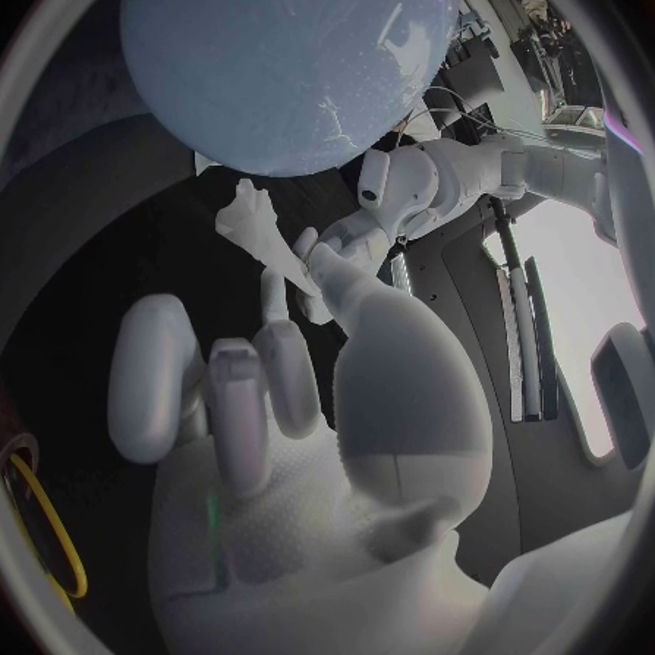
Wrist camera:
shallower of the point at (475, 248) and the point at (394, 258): The point at (475, 248)
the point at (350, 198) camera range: 2.32 meters
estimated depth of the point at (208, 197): 0.66 meters
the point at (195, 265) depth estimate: 0.56 meters
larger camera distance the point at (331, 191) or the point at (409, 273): The point at (409, 273)
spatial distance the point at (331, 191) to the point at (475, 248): 1.60 meters
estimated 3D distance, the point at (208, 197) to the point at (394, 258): 2.69 meters
